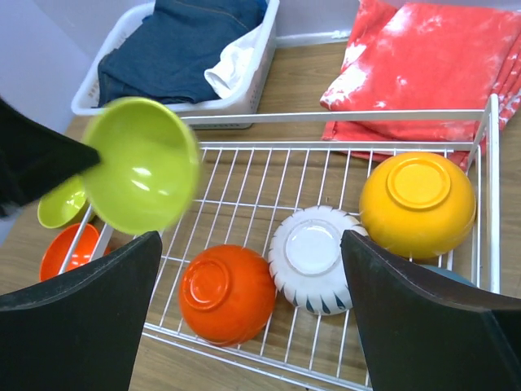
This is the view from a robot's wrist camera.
**Question:** Compared with panning left, does panning the camera right carry less or more chance of the yellow-orange bowl seen at (418, 197) blocking the middle of the view?
**Answer:** More.

**Question:** If something struck the yellow-orange bowl seen at (418, 197) on its right as seen in the photo, would the yellow-orange bowl seen at (418, 197) move toward the middle or the edge of the frame?
**Answer:** The middle.

